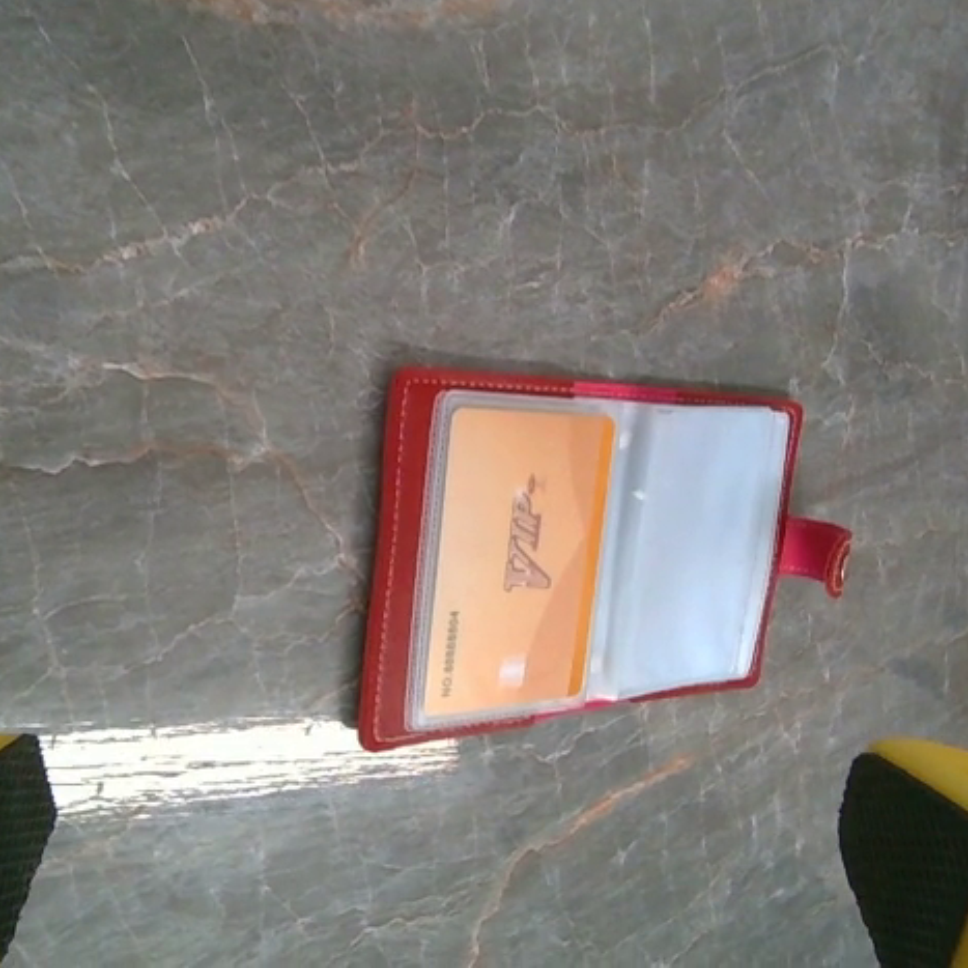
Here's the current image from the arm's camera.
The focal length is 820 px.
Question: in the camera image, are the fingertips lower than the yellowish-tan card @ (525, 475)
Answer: Yes.

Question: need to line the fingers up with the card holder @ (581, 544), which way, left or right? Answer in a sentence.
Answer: It's right for the card holder @ (581, 544).

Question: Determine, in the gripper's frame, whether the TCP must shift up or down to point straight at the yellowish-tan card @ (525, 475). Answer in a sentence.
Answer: To aim directly at the yellowish-tan card @ (525, 475), the end effector must shift, in its own frame, down.

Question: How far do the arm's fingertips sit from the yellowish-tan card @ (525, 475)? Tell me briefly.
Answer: 13.9 cm away.

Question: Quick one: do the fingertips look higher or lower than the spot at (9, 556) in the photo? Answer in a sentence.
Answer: The fingertips are lower in the photo.

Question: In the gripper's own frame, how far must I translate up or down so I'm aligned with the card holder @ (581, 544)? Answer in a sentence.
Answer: The up/down offset of the card holder @ (581, 544) from the tool axis, in the tool frame, is 5.1 cm down.

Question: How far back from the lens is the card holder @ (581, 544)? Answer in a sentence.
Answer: The card holder @ (581, 544) sits about 23.9 cm away.

